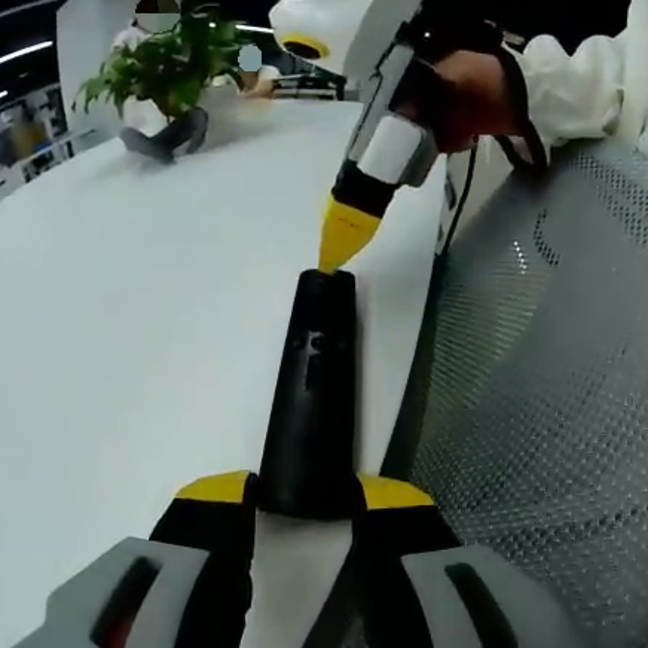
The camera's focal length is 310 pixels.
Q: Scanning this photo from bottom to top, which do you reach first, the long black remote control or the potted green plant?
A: the long black remote control
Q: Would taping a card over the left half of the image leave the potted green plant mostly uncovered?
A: no
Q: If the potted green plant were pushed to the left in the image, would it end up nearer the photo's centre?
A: no
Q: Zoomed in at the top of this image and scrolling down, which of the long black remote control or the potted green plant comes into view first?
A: the potted green plant
